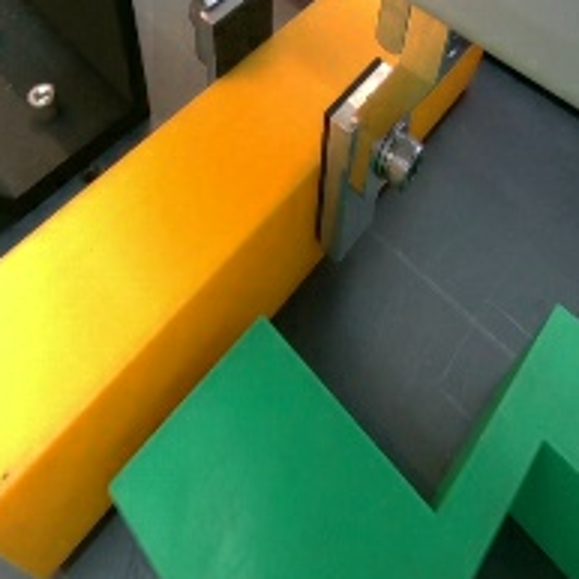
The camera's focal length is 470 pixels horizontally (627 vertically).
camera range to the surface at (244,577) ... 9 cm.
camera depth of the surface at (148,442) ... 10 cm.
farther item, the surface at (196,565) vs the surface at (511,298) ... The surface at (511,298).
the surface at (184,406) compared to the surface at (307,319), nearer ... The surface at (184,406).
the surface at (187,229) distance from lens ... 11 cm.
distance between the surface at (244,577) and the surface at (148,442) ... 3 cm.
